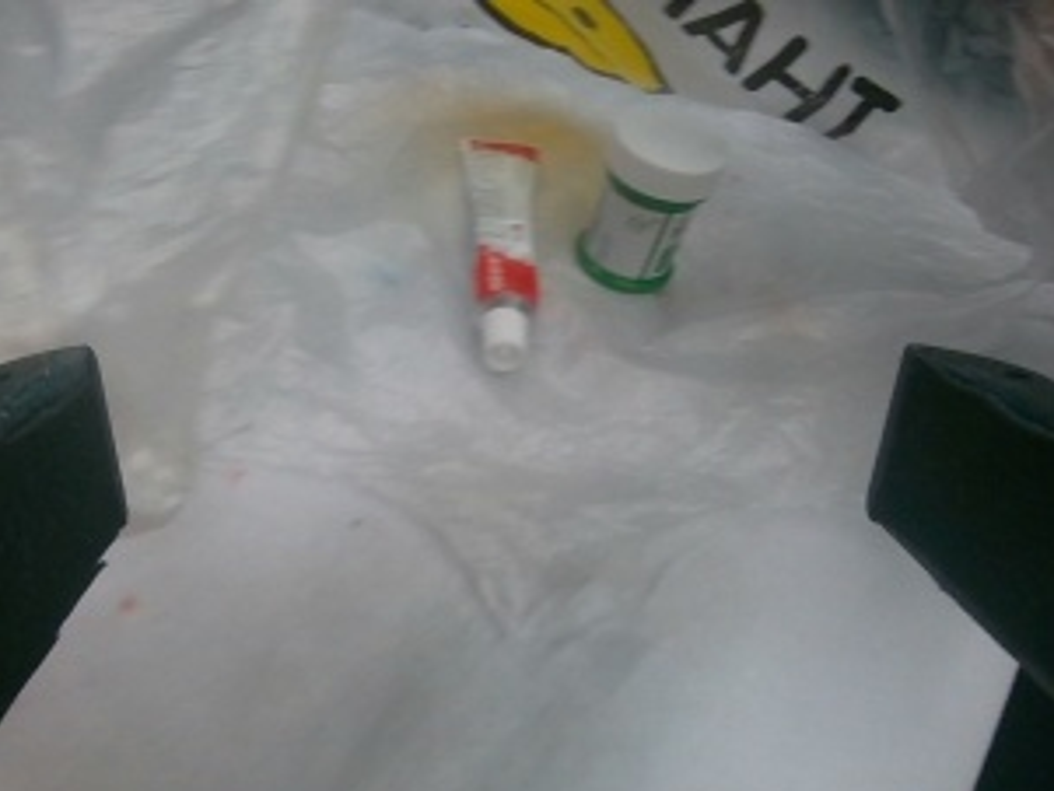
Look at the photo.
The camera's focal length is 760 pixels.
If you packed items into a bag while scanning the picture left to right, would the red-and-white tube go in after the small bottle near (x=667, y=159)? no
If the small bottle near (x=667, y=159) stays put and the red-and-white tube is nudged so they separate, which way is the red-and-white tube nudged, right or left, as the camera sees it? left
